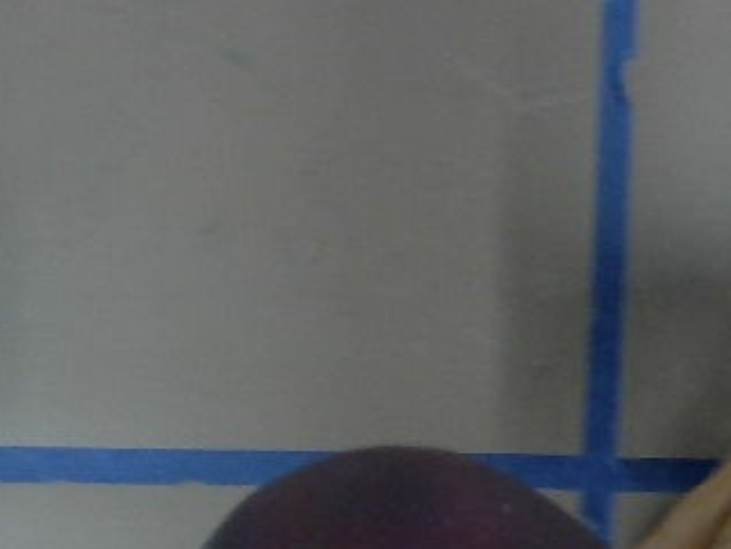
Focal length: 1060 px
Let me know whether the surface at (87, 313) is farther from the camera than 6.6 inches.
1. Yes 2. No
1
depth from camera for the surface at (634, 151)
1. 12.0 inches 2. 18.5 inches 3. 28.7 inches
1
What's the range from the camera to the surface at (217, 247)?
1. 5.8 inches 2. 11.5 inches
2
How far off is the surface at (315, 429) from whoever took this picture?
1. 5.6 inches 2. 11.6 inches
2
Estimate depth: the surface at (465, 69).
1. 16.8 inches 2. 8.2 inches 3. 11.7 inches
3
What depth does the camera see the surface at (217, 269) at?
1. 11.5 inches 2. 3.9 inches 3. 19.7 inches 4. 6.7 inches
1
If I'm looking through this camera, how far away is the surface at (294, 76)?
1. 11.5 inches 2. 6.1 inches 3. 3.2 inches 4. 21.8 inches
1
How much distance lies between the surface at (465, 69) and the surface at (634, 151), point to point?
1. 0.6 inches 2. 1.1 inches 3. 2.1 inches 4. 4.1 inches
3
